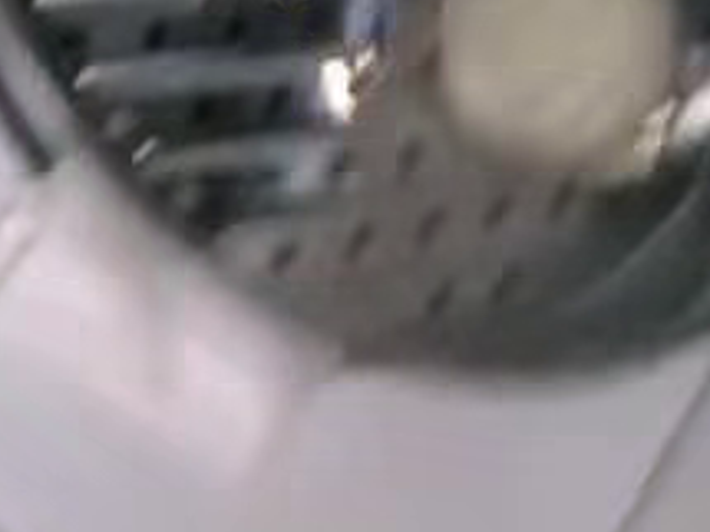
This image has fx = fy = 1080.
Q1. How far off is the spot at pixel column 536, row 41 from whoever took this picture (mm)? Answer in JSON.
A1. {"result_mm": 324}

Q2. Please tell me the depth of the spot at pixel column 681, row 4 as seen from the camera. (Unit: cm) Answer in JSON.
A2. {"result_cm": 38.3}

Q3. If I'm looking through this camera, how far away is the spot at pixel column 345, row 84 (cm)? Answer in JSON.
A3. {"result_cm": 34.3}

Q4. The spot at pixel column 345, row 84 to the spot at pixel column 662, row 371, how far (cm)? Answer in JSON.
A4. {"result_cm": 29.0}

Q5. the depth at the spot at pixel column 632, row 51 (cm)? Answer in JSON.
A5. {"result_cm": 32.6}

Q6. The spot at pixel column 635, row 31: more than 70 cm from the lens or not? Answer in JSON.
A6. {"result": false}

